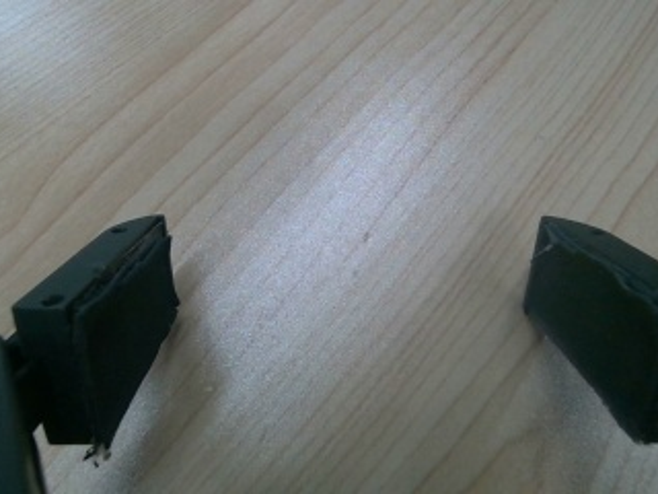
The surface at <496, 375> is at a depth of 9.7 cm.
The actual distance between the surface at <496, 375> and the surface at <99, 439> is close to 7.8 cm.
The distance from the camera to the surface at <358, 462> is 9.0 cm.
